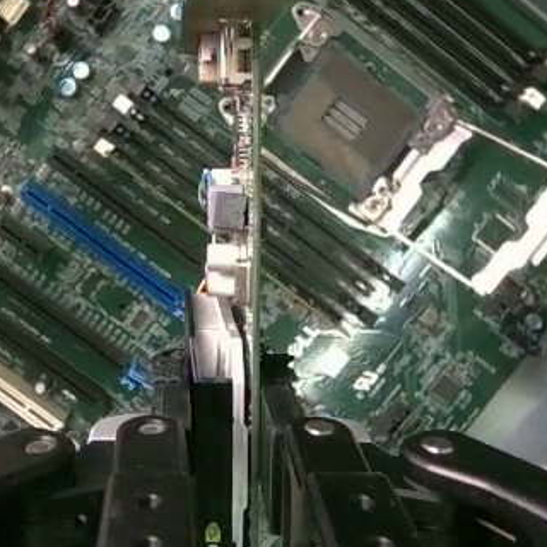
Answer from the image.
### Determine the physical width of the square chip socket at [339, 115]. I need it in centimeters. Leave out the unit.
4.8

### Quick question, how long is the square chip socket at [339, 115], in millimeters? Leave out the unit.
69

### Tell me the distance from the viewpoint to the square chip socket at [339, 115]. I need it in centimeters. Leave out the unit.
31.6

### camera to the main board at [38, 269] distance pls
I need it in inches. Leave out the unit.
12.6

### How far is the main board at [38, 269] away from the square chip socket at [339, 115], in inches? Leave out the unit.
6.3

